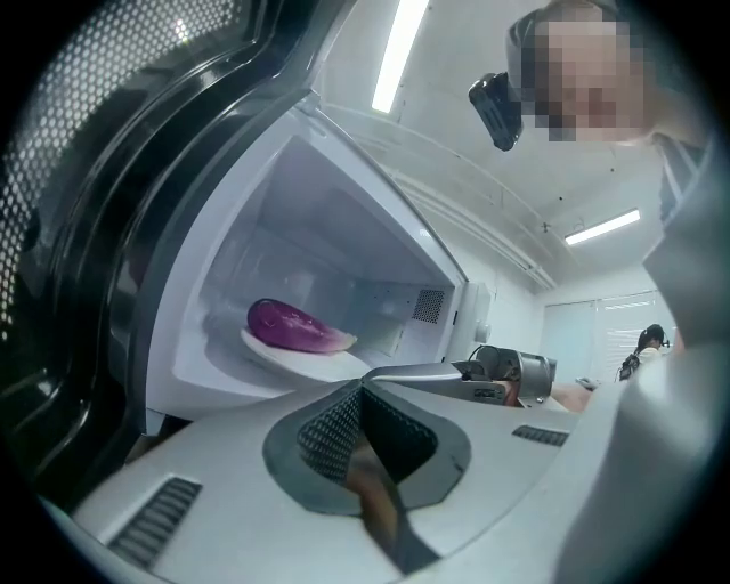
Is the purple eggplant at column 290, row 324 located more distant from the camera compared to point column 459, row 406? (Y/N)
Y
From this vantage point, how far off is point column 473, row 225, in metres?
2.328 metres
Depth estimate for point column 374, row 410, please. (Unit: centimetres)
8.3 centimetres
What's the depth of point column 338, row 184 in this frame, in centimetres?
12.8 centimetres
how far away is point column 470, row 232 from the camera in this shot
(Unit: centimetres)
245.1 centimetres
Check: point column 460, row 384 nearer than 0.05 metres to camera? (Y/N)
N
